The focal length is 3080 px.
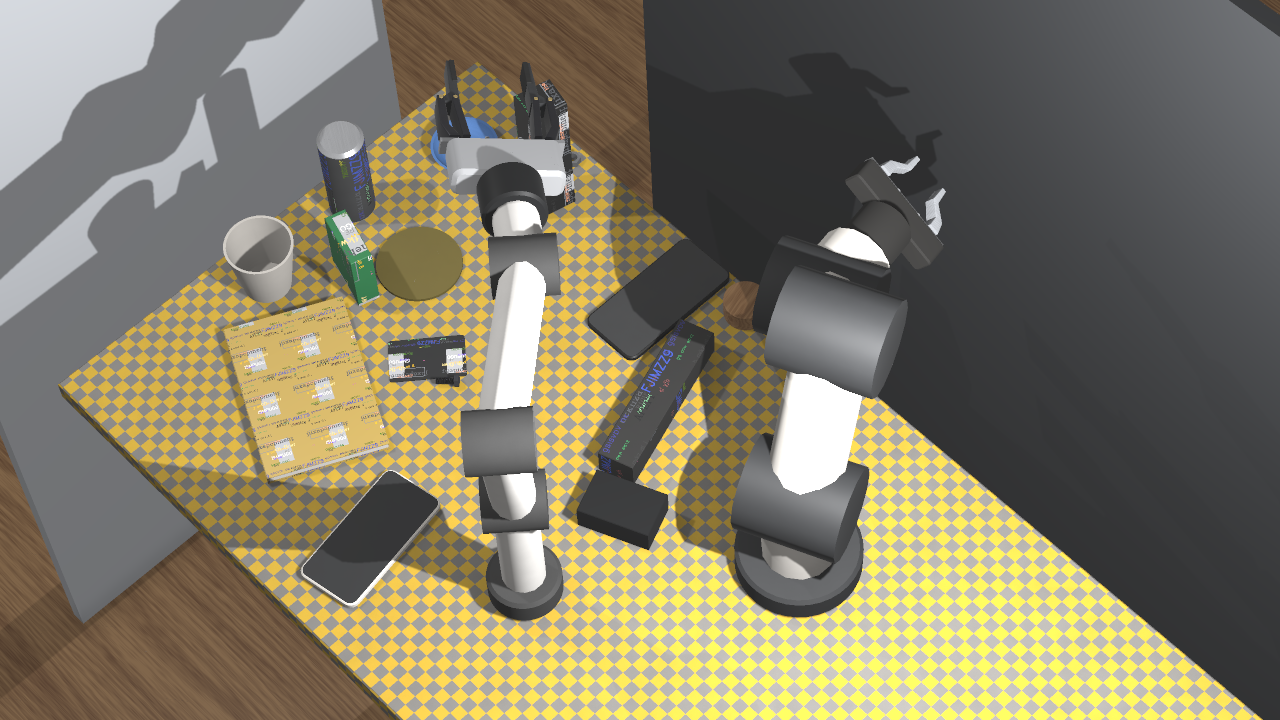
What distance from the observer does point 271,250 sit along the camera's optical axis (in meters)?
3.479

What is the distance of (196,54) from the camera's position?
11.707ft

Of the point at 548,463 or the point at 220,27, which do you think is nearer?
the point at 548,463

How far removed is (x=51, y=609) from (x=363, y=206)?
1.021 meters

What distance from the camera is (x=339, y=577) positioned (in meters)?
3.276

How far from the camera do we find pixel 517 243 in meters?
2.992

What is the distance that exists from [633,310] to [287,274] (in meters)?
0.388

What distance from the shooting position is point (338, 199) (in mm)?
3483

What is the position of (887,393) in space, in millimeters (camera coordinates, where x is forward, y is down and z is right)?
(4053, 44, 325)

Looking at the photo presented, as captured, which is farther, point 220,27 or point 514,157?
point 220,27

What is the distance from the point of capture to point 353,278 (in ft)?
11.206

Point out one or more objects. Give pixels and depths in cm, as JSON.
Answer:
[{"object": "cylinder", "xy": [740, 304], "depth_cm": 342.0}, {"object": "box", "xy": [622, 509], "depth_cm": 328.0}]

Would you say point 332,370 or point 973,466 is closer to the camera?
point 332,370

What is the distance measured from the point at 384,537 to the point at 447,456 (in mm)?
122

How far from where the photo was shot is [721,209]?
13.395 feet

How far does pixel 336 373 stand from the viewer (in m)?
3.406

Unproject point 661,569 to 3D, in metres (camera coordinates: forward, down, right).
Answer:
(3.278, 0.223, 0.023)

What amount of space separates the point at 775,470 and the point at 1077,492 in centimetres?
80.7
